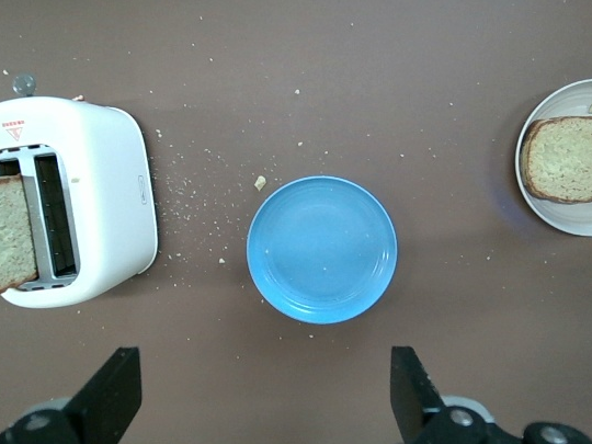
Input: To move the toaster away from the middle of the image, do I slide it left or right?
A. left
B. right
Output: A.
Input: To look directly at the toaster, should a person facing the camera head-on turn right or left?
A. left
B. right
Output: B.
